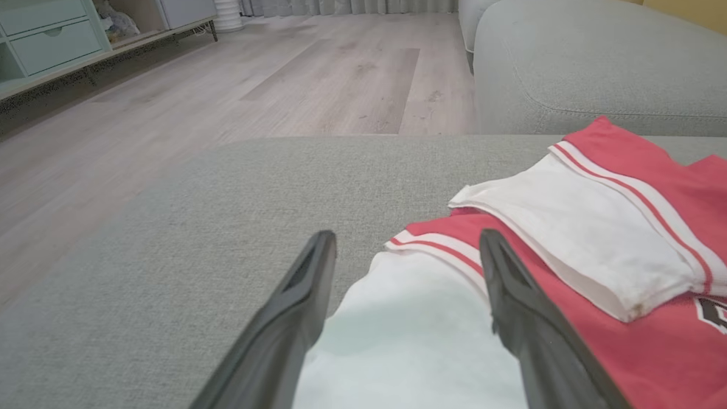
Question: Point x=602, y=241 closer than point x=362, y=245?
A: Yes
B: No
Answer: A

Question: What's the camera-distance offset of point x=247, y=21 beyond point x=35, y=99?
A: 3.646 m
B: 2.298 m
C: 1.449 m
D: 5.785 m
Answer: C

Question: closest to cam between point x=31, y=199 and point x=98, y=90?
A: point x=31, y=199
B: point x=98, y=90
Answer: A

